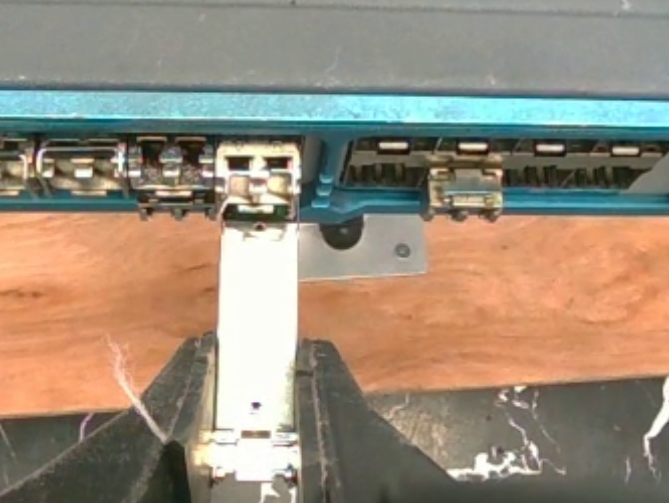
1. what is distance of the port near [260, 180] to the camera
roughly 14.2 cm
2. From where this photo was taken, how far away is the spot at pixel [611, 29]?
roughly 14.8 cm
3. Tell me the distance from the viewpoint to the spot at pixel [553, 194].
roughly 17.7 cm
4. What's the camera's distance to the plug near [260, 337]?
roughly 13.8 cm
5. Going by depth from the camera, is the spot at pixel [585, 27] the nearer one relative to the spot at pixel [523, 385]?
yes
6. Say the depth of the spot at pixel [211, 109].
roughly 13.4 cm
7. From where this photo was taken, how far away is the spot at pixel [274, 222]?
roughly 14.6 cm
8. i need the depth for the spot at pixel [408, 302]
roughly 45.3 cm
